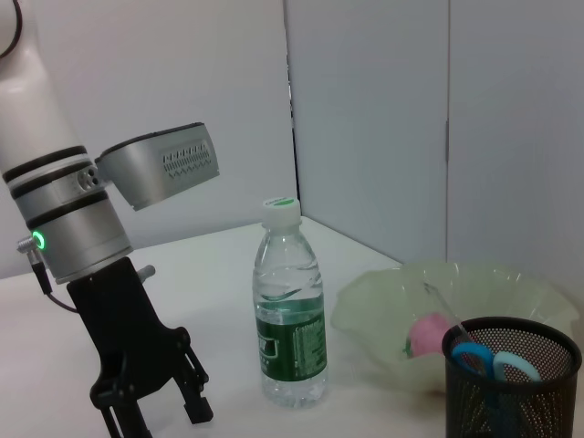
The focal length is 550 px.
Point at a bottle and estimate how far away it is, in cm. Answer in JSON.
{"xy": [288, 300], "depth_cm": 44.4}
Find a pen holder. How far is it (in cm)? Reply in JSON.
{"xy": [516, 408], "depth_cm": 32.4}
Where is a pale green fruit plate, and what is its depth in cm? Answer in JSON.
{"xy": [378, 307], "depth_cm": 57.5}
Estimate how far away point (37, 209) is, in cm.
36.7
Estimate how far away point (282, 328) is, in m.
0.45
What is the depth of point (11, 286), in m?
0.79
